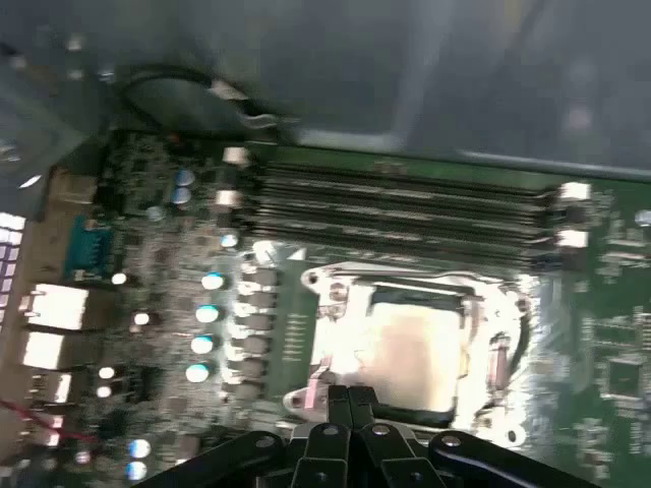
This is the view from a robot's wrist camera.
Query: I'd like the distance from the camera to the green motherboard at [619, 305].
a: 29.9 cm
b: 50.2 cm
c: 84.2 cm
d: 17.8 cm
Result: d
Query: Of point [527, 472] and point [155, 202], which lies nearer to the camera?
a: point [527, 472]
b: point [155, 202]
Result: a
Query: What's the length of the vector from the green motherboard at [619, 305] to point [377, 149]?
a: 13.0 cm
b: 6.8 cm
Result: a
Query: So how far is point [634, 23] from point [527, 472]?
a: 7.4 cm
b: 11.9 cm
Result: b
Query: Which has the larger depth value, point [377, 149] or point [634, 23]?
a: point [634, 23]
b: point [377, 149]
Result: b
